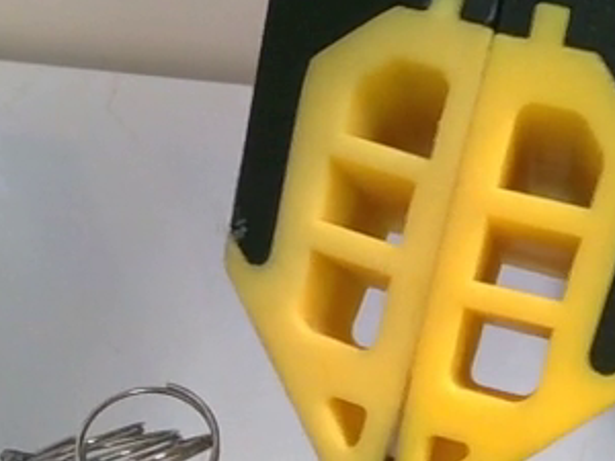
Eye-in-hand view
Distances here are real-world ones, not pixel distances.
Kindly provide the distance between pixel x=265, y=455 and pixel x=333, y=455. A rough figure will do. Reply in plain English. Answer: The real-world distance between pixel x=265, y=455 and pixel x=333, y=455 is approximately 42 centimeters.
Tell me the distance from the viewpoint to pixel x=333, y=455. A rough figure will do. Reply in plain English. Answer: Along the camera's viewing axis, pixel x=333, y=455 is 10 centimeters out.
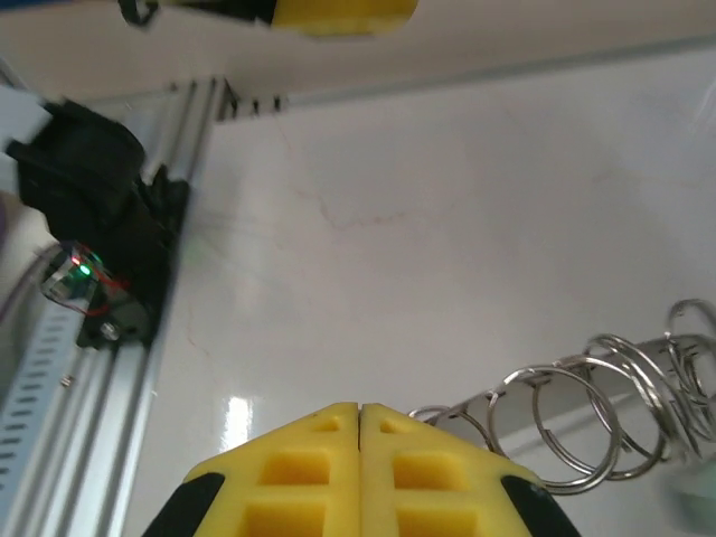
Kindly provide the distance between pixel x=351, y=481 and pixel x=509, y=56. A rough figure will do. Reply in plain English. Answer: The real-world distance between pixel x=351, y=481 and pixel x=509, y=56 is approximately 68 centimeters.
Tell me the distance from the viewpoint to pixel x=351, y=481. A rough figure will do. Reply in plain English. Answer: Along the camera's viewing axis, pixel x=351, y=481 is 6 centimeters out.
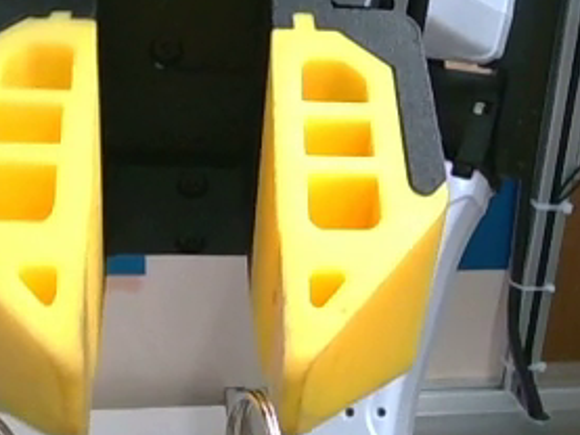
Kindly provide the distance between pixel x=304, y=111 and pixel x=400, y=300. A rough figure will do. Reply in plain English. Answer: The real-world distance between pixel x=304, y=111 and pixel x=400, y=300 is approximately 3 centimeters.
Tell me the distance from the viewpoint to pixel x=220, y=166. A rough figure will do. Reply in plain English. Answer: Along the camera's viewing axis, pixel x=220, y=166 is 17 centimeters out.
